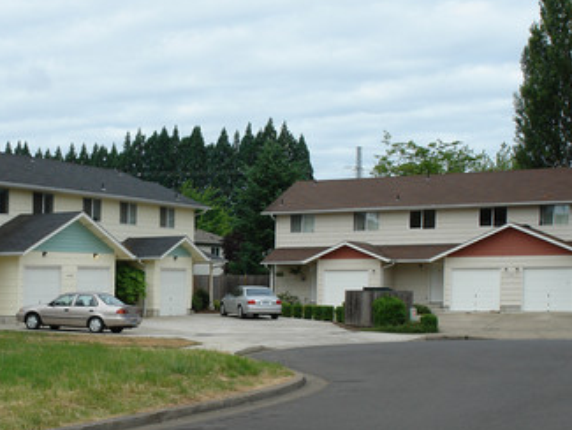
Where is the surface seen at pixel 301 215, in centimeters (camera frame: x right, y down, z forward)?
(84, 5, 5332)

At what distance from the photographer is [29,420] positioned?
1103 centimetres

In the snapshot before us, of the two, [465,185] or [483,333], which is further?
[465,185]

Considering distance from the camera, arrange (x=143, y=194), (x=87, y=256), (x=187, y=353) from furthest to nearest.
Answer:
(x=143, y=194), (x=87, y=256), (x=187, y=353)

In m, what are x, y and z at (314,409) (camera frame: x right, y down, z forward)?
(0.40, 2.81, 13.95)

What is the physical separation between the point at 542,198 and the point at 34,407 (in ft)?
130

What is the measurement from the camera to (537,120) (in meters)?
58.1

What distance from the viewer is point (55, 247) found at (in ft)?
119

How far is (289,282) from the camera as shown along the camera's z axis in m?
53.3

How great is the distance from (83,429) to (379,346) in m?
17.6

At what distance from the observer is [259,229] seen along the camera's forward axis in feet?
210

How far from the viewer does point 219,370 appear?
54.9 feet

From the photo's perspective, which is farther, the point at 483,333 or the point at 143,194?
the point at 143,194

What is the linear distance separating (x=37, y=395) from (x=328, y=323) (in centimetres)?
2746

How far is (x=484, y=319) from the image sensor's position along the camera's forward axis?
4109 cm

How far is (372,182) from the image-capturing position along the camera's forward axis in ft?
181

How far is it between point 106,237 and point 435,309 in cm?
1764

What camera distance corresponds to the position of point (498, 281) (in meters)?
46.0

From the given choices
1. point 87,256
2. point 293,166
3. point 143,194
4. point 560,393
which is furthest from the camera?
point 293,166

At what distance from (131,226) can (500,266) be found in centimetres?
1752

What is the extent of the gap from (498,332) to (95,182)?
20098 mm

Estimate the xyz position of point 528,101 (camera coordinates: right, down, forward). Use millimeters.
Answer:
(14136, -6664, 58227)

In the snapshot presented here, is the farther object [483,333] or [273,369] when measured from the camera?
[483,333]
